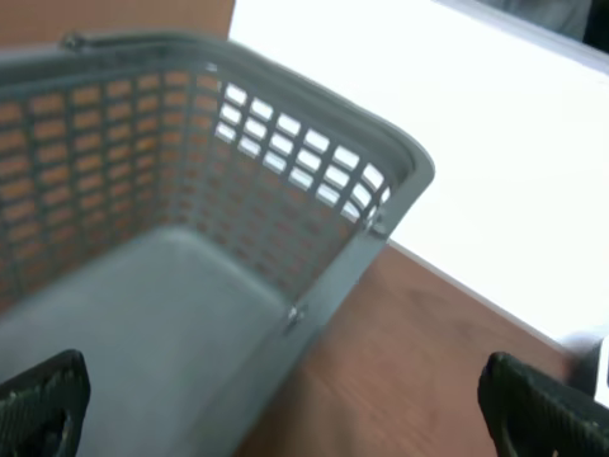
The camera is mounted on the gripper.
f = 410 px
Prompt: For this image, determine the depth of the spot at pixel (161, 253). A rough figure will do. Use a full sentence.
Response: The estimated depth of the spot at pixel (161, 253) from the camera is 52 cm.

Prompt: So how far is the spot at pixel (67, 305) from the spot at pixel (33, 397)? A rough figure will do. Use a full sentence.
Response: The spot at pixel (67, 305) and the spot at pixel (33, 397) are 40 cm apart.

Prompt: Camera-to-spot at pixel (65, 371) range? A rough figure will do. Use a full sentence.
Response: The spot at pixel (65, 371) sits 9 cm from the camera.

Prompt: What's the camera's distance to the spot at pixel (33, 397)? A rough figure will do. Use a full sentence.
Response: Measured from the camera, the spot at pixel (33, 397) is 8 cm away.

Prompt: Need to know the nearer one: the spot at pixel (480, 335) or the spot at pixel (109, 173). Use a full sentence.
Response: The spot at pixel (480, 335) and the spot at pixel (109, 173) differ in depth, and the closer of them is the spot at pixel (109, 173).

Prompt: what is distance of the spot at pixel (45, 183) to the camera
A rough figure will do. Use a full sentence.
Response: The picture puts the spot at pixel (45, 183) at a depth of 35 cm.

